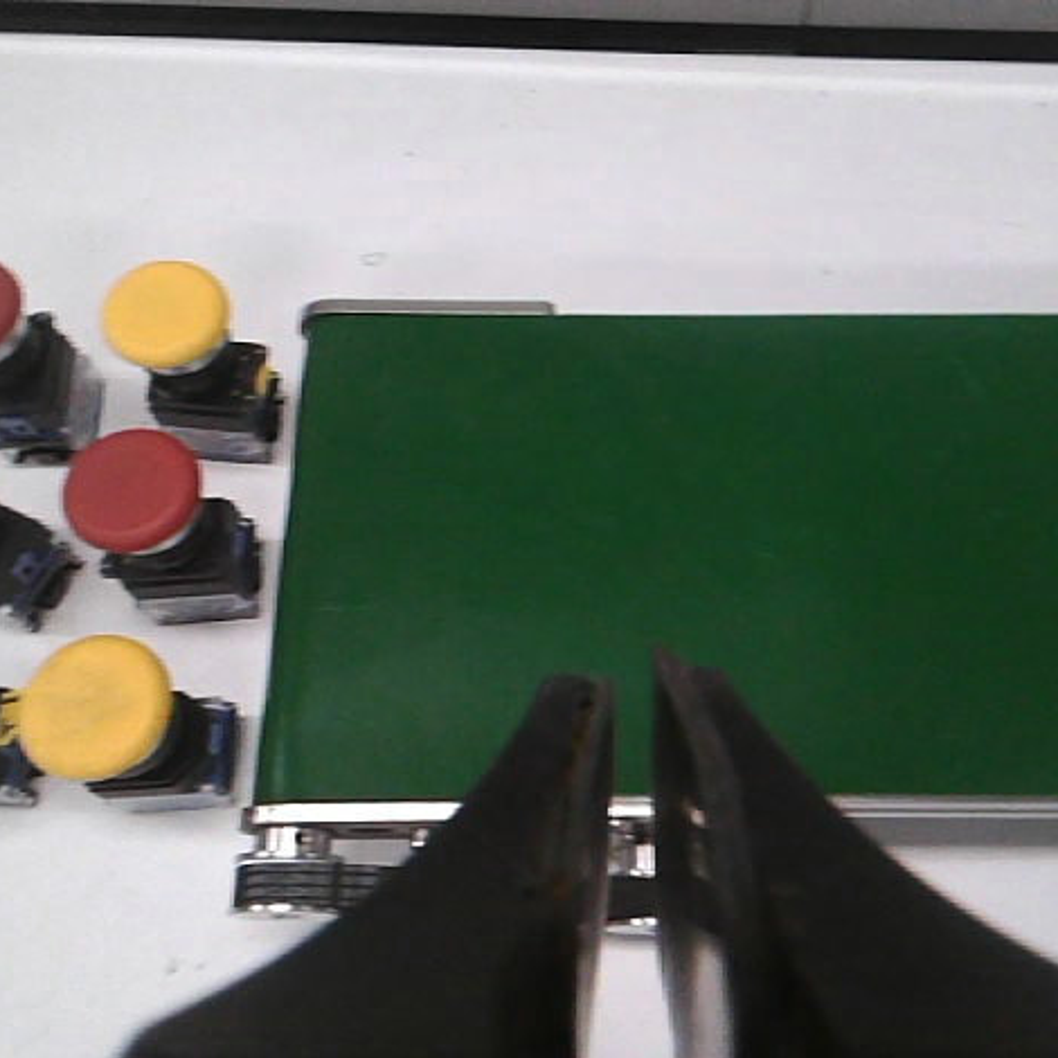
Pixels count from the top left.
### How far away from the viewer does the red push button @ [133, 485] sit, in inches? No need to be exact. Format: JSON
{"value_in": 12}

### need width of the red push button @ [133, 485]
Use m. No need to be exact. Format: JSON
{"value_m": 0.04}

